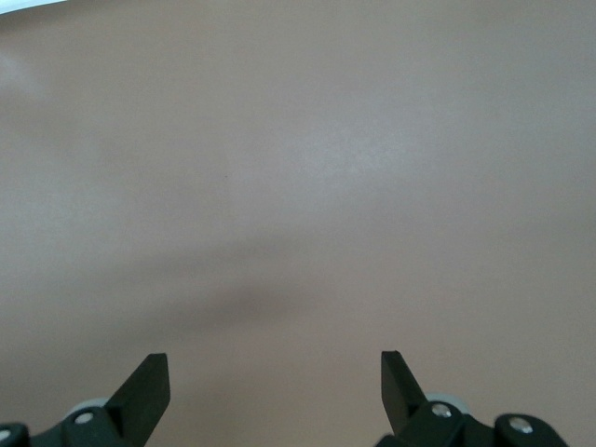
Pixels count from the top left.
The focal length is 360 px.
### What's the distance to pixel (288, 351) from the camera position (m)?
Relative to the camera, pixel (288, 351) sits at a depth of 0.600 m.

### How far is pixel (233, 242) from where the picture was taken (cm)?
The distance from the camera to pixel (233, 242) is 58.5 cm.

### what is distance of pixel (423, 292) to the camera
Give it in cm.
From the viewpoint of this photo, pixel (423, 292) is 59.8 cm away.

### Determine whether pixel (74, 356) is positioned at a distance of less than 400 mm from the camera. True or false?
False

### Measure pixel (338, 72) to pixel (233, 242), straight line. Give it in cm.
Measured point to point, pixel (338, 72) and pixel (233, 242) are 31.9 cm apart.

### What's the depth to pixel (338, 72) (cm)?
The distance from the camera to pixel (338, 72) is 56.6 cm.

